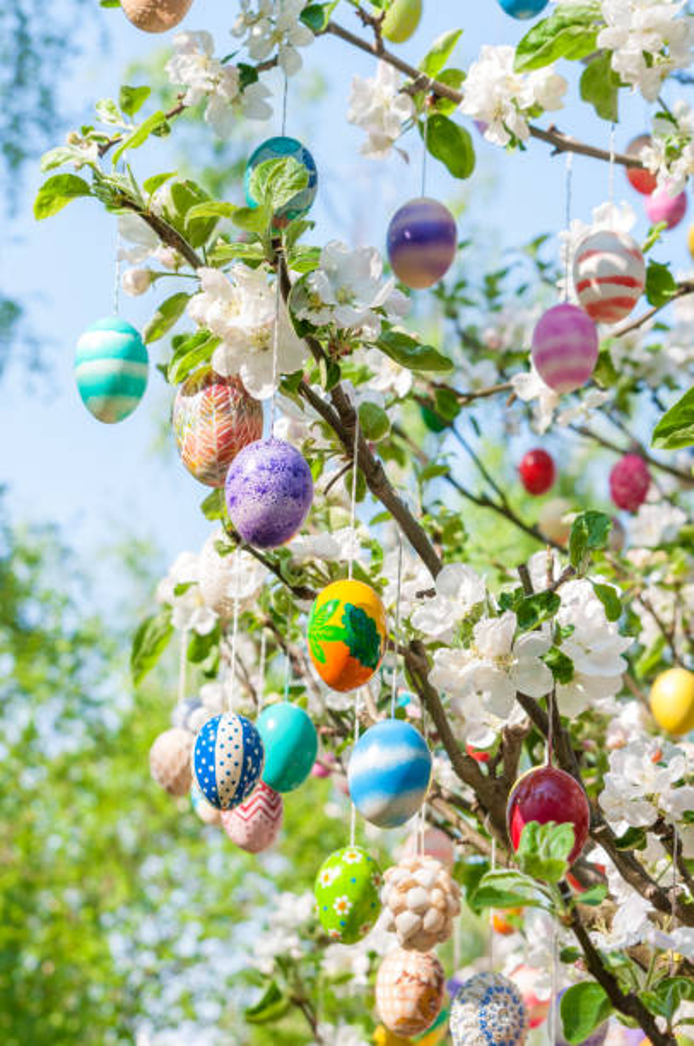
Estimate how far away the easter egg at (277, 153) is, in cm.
142.0
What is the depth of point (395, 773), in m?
1.314
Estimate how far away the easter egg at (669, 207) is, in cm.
173.4
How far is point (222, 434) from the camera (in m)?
1.359
